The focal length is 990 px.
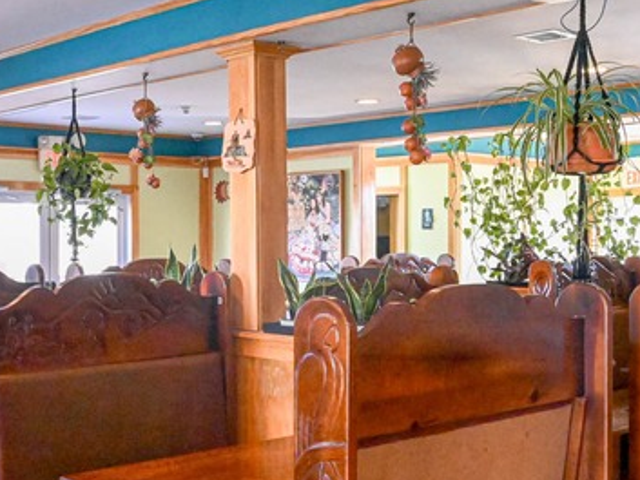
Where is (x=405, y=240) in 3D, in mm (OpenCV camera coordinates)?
(926, 6, 11004)

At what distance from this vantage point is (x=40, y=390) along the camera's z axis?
3116 millimetres

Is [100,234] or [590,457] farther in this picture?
[100,234]

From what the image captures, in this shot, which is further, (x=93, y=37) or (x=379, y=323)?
(x=93, y=37)

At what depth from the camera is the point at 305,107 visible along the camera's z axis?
8735mm

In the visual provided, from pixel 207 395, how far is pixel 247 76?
138 centimetres

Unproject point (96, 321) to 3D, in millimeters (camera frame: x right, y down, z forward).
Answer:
(-755, 276, 3315)

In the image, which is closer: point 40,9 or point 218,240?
point 40,9

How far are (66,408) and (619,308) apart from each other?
2.28 meters

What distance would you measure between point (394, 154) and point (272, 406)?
7.23 meters

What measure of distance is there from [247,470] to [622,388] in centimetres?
184

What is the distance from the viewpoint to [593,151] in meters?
3.53

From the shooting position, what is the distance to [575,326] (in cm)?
251

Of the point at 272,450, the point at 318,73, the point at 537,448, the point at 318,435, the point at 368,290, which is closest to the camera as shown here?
the point at 318,435

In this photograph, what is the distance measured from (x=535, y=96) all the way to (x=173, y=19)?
1.83 metres

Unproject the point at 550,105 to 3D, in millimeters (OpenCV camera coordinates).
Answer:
(797, -464, 3548)

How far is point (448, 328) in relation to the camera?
2.15 metres

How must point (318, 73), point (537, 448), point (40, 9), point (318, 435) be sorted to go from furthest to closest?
point (318, 73) > point (40, 9) > point (537, 448) > point (318, 435)

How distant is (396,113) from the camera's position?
30.3 feet

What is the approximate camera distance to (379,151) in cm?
1079

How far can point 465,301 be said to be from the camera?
2.20m

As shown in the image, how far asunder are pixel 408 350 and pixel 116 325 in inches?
62.4

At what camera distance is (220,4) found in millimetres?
4303
